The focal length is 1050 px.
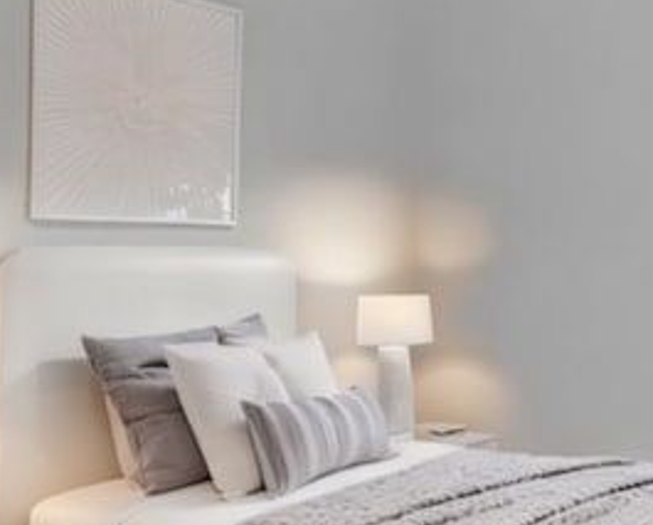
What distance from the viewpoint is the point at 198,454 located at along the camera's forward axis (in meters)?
3.11

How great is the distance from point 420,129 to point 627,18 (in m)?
1.10

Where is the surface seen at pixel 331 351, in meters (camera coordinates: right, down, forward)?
(0.03, 0.36, 4.33)

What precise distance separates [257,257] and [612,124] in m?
1.51

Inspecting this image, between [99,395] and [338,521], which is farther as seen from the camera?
[99,395]

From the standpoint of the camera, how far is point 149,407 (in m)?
3.10

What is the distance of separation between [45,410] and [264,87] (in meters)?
1.49

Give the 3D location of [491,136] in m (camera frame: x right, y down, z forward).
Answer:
(0.72, -0.55, 4.52)

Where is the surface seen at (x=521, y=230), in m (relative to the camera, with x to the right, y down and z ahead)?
(0.83, -0.14, 4.44)

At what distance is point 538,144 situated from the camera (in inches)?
172

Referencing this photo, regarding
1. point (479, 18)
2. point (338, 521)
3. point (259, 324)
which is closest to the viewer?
point (338, 521)

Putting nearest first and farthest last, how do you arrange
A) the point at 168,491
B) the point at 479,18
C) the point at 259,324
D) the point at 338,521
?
the point at 338,521, the point at 168,491, the point at 259,324, the point at 479,18

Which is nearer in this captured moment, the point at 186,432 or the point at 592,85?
the point at 186,432

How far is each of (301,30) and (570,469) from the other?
6.84 feet

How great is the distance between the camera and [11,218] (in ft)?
10.5

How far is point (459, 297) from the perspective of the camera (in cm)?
465

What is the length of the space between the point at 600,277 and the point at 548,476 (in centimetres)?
144

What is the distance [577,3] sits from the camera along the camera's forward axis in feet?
13.8

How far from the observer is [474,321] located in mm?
4599

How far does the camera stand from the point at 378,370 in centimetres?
418

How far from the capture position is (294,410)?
2.99 metres

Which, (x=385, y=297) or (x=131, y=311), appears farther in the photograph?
(x=385, y=297)

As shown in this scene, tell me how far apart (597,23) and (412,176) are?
110 centimetres
